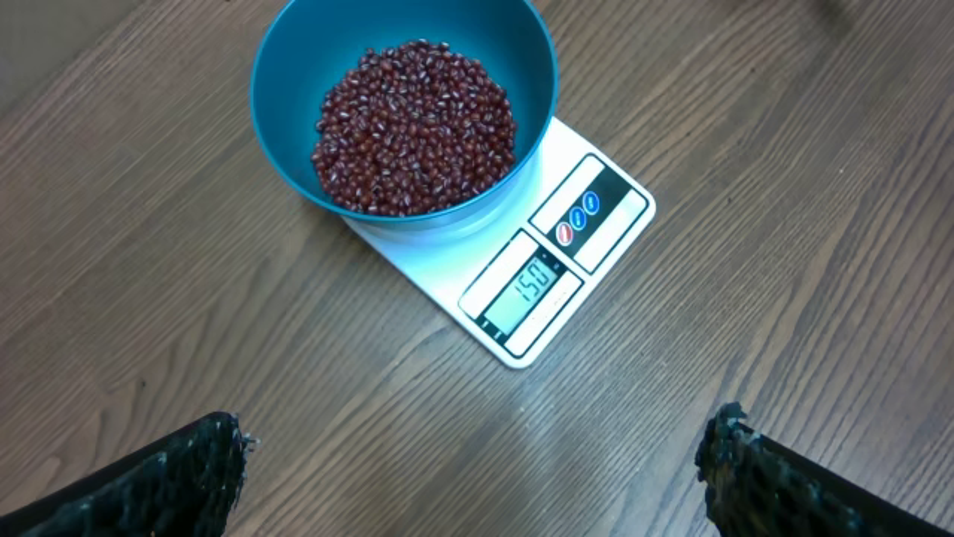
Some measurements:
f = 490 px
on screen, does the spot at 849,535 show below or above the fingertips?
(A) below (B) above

(A) below

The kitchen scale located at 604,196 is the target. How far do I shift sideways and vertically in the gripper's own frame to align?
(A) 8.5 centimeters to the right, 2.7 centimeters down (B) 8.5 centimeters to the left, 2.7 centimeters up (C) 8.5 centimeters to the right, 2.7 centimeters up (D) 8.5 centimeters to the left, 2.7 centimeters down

(A) 8.5 centimeters to the right, 2.7 centimeters down

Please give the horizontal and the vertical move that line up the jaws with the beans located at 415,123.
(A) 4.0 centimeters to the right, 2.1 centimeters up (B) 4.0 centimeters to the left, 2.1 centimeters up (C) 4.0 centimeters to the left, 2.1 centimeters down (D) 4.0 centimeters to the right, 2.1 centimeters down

(B) 4.0 centimeters to the left, 2.1 centimeters up

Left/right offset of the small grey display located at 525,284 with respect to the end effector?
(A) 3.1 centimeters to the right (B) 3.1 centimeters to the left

(A) 3.1 centimeters to the right

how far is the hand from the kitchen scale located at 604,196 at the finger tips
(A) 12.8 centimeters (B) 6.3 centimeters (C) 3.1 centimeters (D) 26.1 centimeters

(D) 26.1 centimeters

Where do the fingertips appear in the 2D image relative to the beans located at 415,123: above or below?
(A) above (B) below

(B) below

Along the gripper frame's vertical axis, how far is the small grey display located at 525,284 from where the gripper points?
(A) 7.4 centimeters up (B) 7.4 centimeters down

(B) 7.4 centimeters down

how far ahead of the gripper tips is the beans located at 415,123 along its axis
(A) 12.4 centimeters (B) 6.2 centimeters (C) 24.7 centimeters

(C) 24.7 centimeters

